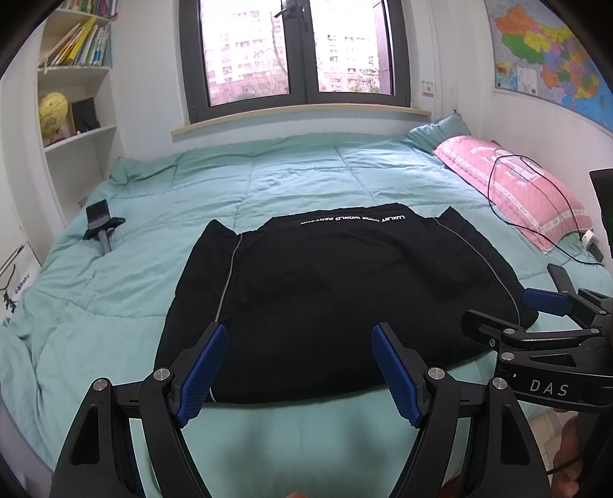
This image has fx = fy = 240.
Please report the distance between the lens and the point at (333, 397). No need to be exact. roughly 205 mm
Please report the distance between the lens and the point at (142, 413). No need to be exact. roughly 52 mm
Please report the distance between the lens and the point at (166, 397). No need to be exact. roughly 64 mm
